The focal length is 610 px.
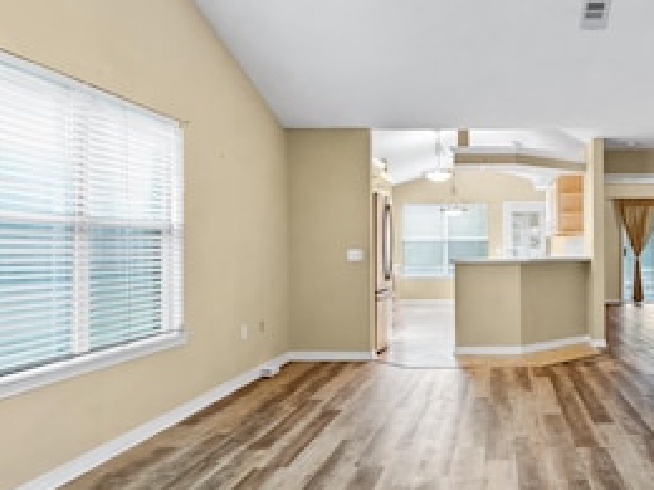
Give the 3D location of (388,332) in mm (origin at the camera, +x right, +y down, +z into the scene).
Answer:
(905, 1151, 8127)

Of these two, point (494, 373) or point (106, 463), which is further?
point (494, 373)

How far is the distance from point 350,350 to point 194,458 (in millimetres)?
2781

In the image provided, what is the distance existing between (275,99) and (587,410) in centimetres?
386

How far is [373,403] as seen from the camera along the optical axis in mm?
4715

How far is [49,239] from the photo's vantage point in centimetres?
361

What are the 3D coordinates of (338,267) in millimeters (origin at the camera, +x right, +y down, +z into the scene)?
(208, 225, 6358)

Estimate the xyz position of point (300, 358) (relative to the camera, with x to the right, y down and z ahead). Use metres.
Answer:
(-0.15, 1.14, 6.52)

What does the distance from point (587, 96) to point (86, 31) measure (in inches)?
152

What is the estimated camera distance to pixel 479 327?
6494mm

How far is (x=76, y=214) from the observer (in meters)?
3.80

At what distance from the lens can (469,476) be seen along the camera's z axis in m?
3.10

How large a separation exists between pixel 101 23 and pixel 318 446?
8.82 ft

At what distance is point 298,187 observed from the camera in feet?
21.3

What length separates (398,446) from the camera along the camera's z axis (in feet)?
12.1

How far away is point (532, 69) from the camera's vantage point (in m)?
4.89

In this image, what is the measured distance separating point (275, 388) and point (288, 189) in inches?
81.2

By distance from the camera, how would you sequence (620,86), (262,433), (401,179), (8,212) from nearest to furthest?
1. (8,212)
2. (262,433)
3. (620,86)
4. (401,179)

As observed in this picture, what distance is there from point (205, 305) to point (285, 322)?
1.57m

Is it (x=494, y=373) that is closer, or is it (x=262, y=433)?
(x=262, y=433)

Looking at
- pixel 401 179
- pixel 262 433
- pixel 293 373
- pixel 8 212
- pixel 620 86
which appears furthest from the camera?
pixel 401 179

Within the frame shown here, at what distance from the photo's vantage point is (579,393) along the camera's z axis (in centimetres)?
456

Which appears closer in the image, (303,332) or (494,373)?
(494,373)
